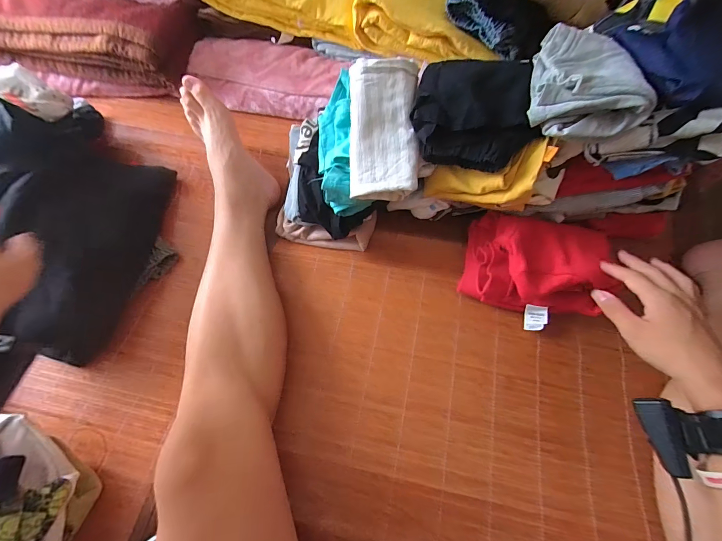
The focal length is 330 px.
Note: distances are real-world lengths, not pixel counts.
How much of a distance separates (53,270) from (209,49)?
0.543 meters

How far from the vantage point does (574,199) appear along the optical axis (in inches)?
19.20

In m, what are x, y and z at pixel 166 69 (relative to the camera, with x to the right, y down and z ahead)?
(-0.397, -0.411, 0.682)

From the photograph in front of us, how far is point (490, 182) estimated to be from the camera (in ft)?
1.437

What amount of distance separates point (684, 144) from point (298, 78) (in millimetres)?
653

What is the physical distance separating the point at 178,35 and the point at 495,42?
24.67 inches

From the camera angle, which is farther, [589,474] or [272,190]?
[272,190]

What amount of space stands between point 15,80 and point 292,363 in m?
0.672

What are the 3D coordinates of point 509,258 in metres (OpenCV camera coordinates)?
(0.215, -0.017, 0.482)

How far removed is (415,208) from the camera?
54.5cm

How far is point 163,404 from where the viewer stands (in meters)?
0.464

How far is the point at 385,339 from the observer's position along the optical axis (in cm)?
50.8

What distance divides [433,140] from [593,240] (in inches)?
10.79

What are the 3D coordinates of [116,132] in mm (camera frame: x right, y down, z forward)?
(-512, -289, 698)

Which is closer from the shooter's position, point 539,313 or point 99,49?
point 539,313

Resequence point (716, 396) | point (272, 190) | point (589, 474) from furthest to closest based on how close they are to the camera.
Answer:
point (272, 190) > point (589, 474) > point (716, 396)

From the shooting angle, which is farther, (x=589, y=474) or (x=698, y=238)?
(x=698, y=238)

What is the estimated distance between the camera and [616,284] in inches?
16.76

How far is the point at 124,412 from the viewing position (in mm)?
455

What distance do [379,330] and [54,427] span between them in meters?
0.449

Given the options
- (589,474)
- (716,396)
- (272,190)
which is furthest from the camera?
(272,190)

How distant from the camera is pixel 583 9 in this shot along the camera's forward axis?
1.970ft

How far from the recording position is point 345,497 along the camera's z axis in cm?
40.9
